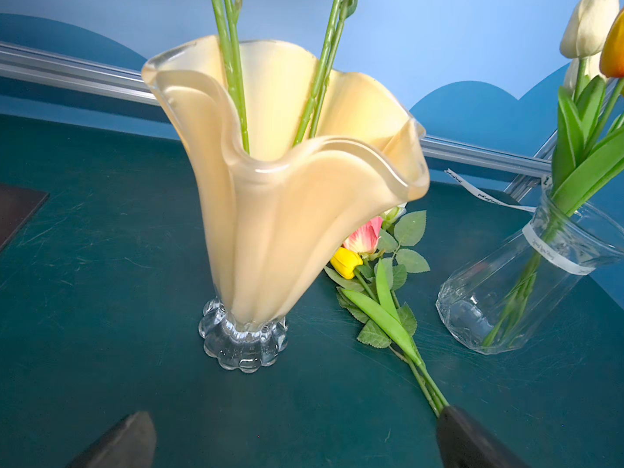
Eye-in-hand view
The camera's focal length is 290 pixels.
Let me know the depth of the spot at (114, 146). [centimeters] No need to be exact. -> From the viewpoint of this photo, the spot at (114, 146) is 40 centimeters away.
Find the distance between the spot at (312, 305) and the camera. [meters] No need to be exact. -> The depth of the spot at (312, 305) is 0.33 meters.
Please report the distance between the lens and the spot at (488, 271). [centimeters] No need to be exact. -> The spot at (488, 271) sits 34 centimeters from the camera.
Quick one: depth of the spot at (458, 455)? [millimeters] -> Measured from the camera, the spot at (458, 455) is 82 millimeters away.
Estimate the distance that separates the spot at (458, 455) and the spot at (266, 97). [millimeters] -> Going straight from the spot at (458, 455) to the spot at (266, 97) covers 190 millimeters.
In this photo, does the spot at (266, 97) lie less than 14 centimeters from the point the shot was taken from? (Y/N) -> N
